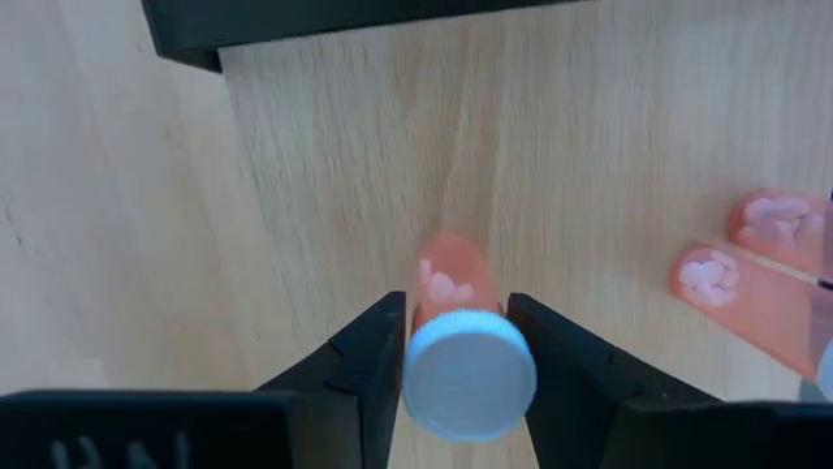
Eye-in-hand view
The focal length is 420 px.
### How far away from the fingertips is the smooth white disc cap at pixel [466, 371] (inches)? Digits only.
1.1

